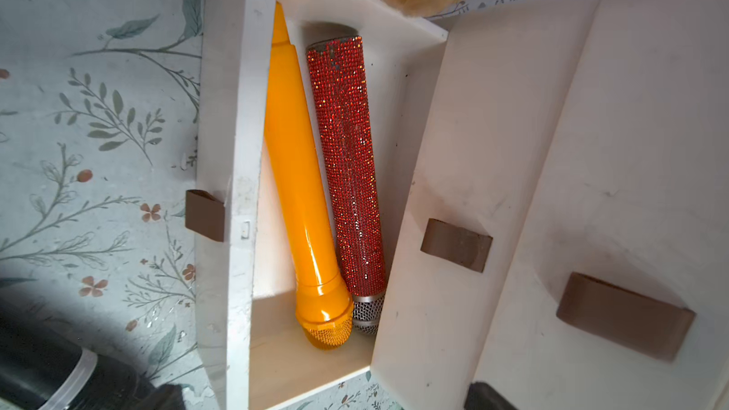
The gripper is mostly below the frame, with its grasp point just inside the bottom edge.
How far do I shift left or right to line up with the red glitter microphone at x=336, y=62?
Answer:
3 mm right
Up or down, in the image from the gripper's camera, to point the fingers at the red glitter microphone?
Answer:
up
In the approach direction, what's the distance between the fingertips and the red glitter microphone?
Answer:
156 mm
